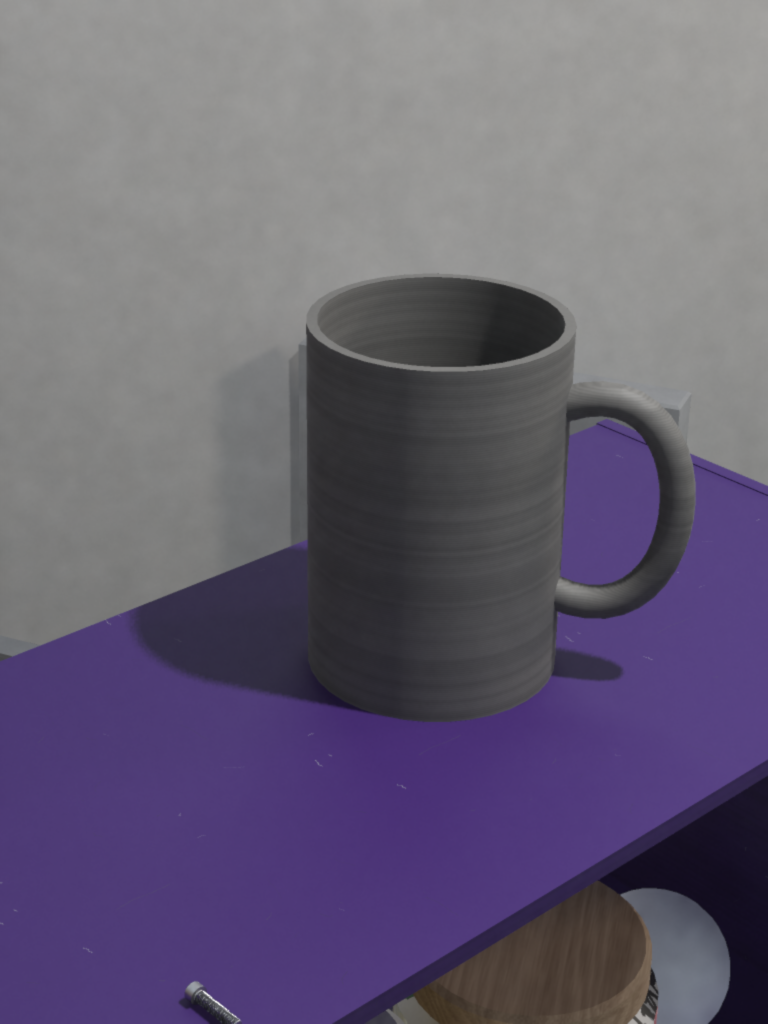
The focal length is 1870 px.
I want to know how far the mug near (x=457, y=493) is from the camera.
0.50 m

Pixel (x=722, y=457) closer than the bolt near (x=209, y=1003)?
no

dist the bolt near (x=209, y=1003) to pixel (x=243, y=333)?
2.28 m

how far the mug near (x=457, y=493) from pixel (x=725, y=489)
0.20 m

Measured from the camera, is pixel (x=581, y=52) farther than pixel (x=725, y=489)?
yes

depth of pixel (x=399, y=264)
2.65 m

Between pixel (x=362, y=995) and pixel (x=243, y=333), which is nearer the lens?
pixel (x=362, y=995)

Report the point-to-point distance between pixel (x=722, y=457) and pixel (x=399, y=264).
0.61 m

